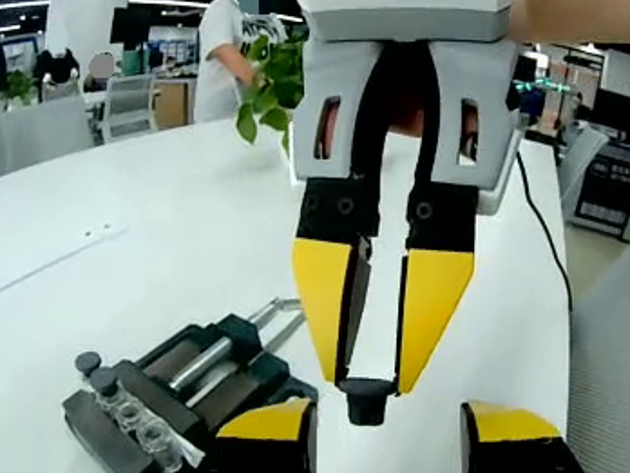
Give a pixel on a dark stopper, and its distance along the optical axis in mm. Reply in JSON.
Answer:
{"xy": [370, 405], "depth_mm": 115}

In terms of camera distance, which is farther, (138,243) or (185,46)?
(185,46)

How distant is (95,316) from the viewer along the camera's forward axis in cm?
33.6

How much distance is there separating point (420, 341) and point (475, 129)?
0.074 metres

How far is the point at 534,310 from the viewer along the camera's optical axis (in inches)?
14.48

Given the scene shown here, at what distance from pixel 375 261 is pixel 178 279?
0.764 feet

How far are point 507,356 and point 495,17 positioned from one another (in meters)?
0.297

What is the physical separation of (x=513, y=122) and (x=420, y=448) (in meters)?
0.215

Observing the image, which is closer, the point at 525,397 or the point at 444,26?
the point at 444,26

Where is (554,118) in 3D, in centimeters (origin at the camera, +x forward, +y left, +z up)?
(403.4, -301.2, 155.2)

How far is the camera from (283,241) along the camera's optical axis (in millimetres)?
498

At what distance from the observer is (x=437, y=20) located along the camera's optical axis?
11.5cm

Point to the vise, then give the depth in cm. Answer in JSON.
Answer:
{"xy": [178, 388], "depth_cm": 22.4}

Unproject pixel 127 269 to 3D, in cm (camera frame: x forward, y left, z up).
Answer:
(41.9, 22.6, -3.7)

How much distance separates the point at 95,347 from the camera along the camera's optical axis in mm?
297

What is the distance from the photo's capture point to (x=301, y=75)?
666 mm

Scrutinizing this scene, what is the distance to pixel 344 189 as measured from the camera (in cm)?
13.1

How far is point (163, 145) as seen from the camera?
3.277 ft

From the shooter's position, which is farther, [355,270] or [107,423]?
[107,423]
